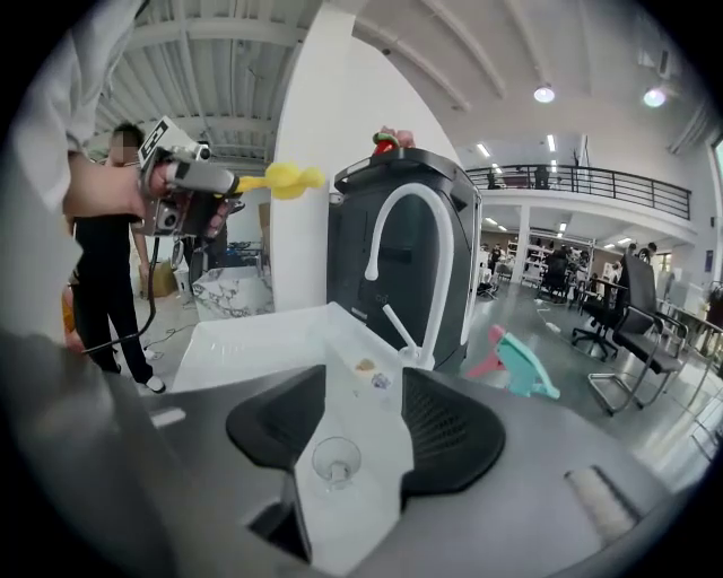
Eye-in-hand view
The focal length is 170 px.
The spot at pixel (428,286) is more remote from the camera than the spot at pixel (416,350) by 10 inches.
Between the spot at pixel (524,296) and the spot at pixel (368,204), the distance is 153 inches.
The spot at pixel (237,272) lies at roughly 40 inches from the camera.
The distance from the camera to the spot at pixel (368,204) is 24 inches.
